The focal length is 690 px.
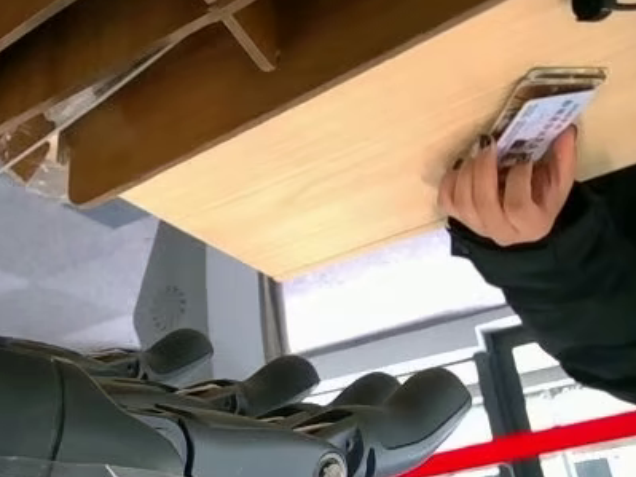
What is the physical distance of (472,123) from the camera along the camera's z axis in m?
0.498

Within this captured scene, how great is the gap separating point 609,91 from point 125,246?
6.744ft

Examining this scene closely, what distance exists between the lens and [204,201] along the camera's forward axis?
54.4 centimetres

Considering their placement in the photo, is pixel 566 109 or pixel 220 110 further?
pixel 566 109

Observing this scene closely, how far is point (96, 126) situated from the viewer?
257 millimetres

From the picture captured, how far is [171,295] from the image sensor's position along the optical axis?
56.51 inches

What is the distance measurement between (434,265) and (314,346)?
114.8 cm

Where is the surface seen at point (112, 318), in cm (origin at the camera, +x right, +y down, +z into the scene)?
(-90.5, 35.0, 297.9)

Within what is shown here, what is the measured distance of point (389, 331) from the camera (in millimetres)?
3664

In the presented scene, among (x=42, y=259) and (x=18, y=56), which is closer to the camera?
(x=18, y=56)

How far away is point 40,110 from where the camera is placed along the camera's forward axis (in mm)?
231

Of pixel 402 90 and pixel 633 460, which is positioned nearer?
pixel 402 90

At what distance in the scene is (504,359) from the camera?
3695 millimetres

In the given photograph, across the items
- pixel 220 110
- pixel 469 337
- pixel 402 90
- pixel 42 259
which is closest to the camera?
pixel 220 110

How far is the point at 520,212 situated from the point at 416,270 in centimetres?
242.0

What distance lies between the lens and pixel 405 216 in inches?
24.16

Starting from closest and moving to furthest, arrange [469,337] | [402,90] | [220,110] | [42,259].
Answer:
[220,110]
[402,90]
[42,259]
[469,337]

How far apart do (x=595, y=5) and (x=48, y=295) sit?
2.620 m

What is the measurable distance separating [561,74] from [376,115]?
12.4cm

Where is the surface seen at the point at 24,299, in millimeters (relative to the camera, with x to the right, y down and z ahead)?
(-1174, 242, 2683)

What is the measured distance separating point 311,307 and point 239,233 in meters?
2.638

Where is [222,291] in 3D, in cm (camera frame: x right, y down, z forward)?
(-20.3, 11.0, 144.3)

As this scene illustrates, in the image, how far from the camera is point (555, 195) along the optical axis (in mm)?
533
